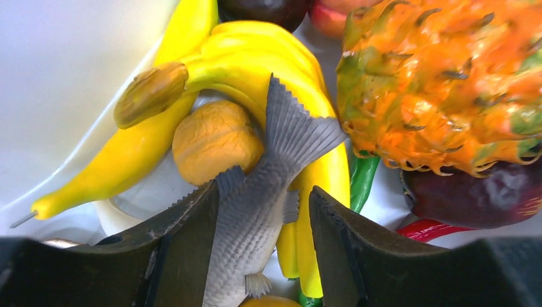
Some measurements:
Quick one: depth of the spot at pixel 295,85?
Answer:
about 0.150 m
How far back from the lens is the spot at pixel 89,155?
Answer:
about 0.195 m
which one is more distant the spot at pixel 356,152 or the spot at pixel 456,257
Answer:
the spot at pixel 356,152
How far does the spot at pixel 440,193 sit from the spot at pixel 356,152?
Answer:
about 0.064 m
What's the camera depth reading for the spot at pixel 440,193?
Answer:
about 0.178 m
